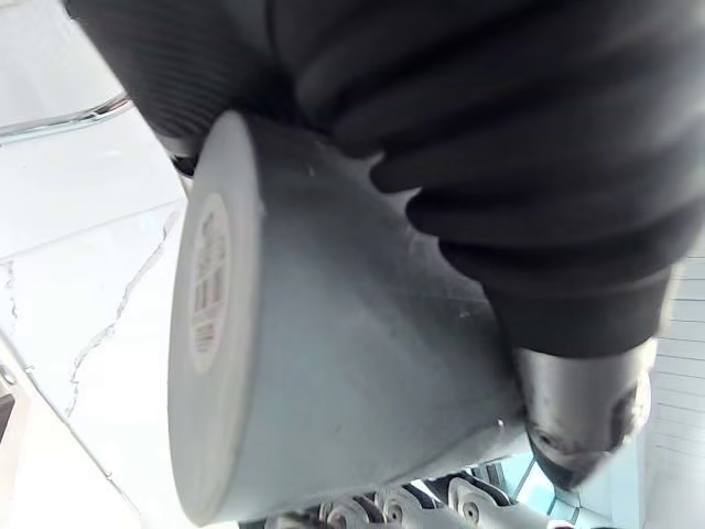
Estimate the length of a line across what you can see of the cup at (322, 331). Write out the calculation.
Actual size ≈ 7.8 cm
Edges: (273, 125), (360, 491)
Size in the image = √((360 − 273)² + (491 − 125)²) = 376 px
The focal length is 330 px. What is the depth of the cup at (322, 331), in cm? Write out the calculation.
Depth = focal length × actual size ÷ size in the image = 330 × 7.8 ÷ 376 = 6.8 cm
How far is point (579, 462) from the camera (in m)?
0.087
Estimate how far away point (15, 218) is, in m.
0.453
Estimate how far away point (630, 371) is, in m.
0.073
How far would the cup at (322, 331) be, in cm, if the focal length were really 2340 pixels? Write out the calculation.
Depth = focal length × actual size ÷ size in the image = 2340 × 7.8 ÷ 376 = 48.5 cm
